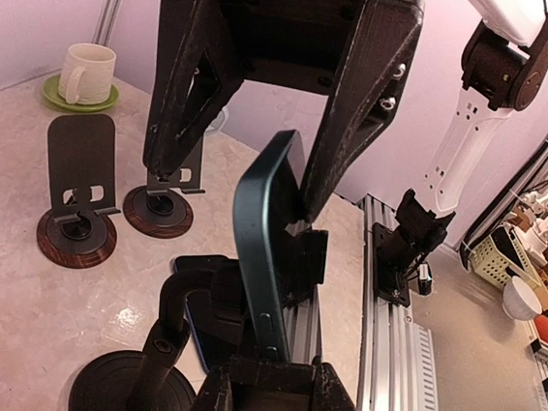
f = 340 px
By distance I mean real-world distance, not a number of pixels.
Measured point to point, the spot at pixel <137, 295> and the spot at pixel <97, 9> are 66.4 cm apart.
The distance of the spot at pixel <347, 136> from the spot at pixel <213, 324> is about 28.6 cm.
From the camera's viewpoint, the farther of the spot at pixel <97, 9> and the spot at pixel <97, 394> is the spot at pixel <97, 9>.
